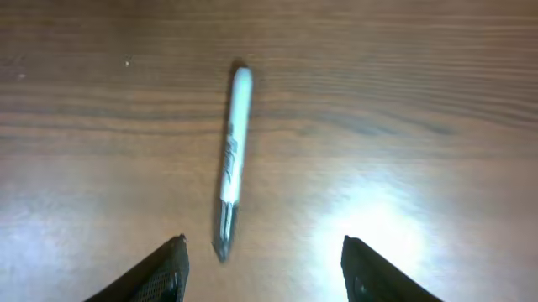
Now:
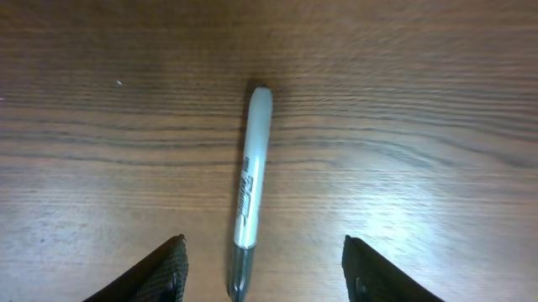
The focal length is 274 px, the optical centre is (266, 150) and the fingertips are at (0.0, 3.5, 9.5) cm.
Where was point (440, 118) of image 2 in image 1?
[381, 95]
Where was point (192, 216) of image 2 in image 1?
[186, 178]
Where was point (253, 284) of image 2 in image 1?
[236, 242]
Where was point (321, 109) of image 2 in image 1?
[290, 86]
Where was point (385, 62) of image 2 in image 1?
[339, 50]
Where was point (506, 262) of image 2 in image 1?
[445, 216]
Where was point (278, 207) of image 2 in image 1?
[256, 170]
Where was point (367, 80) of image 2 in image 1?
[326, 64]
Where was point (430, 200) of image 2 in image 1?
[379, 162]
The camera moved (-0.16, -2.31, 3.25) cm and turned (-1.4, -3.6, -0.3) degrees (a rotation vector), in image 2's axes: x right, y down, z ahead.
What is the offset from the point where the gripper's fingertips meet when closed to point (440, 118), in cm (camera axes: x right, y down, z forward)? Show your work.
Same point in image 1: (381, 95)
Lens distortion: small
With the camera's turn undone = (381, 95) rotated by (1.4, 3.6, 0.3) degrees = (403, 87)
Shift in x = 403 - 440 = -37 px
Pixels from centre = 403 - 266 = 137 px
Depth = (focal length · move right - pixels from centre · move ahead) / shift = (274 · (-0.16) - 137 · 3.25) / (-37) = (-43.84 - 445.25) / (-37) = -489.09 / (-37) = 13.2 cm
Right of the camera = (x - centre x) · depth / focal length = (440 - 266) · 13.2 / 274 = 8.4 cm
Down from the camera = (y - centre y) · depth / focal length = (118 - 150) · 13.2 / 274 = -1.5 cm
Offset = (right, down, depth) - fingertips = (8.4, -1.5, 13.2) - (0.0, 3.5, 9.5) = (8.4, -5.0, 3.7) cm
Between the fingers? no
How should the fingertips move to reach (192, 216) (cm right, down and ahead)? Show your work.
Same point in image 1: (186, 178)
Lens distortion: small
With the camera's turn undone = (186, 178) rotated by (1.4, 3.6, 0.3) degrees = (204, 170)
Shift in y = 170 - 216 = -46 px
Pixels from centre = 170 - 150 = 20 px
Depth = (focal length · move down - pixels from centre · move ahead) / shift = (274 · (-2.31) - 20 · 3.25) / (-46) = (-632.94 - 65) / (-46) = -697.94 / (-46) = 15.2 cm
Right of the camera = (x - centre x) · depth / focal length = (192 - 266) · 15.2 / 274 = -4.1 cm
Down from the camera = (y - centre y) · depth / focal length = (216 - 150) · 15.2 / 274 = 3.7 cm
Offset = (right, down, depth) - fingertips = (-4.1, 3.7, 15.2) - (0.0, 3.5, 9.5) = (-4.1, 0.2, 5.7) cm
Between the fingers? no
